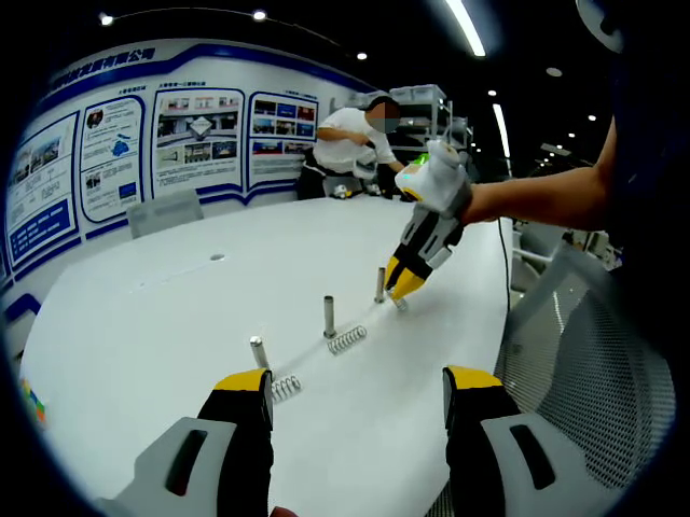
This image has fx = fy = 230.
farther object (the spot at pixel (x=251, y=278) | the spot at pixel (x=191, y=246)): The spot at pixel (x=191, y=246)
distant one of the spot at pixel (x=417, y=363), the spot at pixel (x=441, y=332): The spot at pixel (x=441, y=332)
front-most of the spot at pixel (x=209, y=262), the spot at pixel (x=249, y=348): The spot at pixel (x=249, y=348)
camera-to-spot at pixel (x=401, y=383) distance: 216 mm
